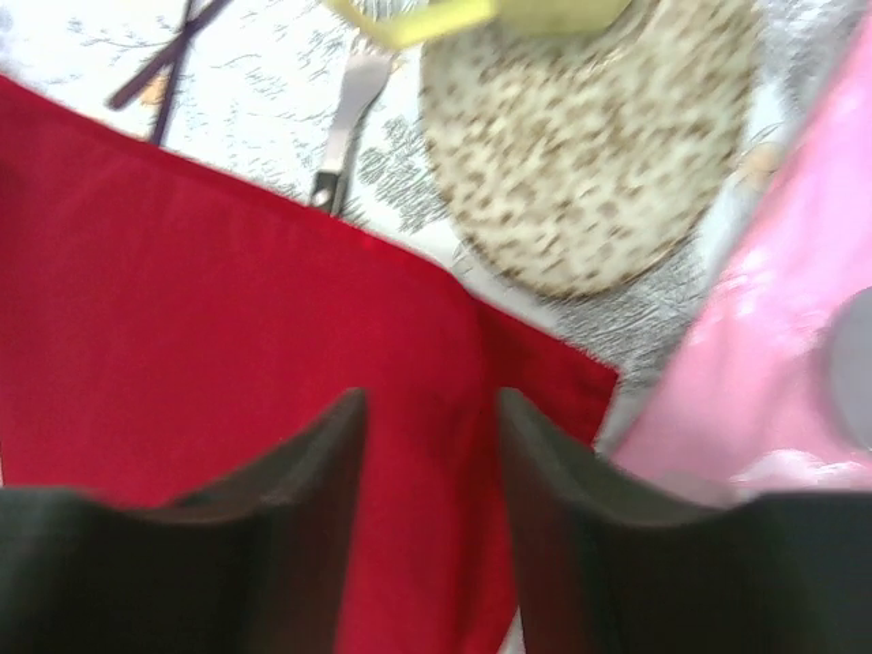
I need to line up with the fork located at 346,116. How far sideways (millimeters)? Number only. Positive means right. -38
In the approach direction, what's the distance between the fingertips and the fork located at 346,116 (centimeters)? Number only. 14.0
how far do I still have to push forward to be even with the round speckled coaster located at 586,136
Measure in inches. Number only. 3.7
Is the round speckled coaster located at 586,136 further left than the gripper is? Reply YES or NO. NO
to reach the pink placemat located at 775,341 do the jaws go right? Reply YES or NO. YES
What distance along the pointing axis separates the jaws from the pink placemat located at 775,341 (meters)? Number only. 0.017
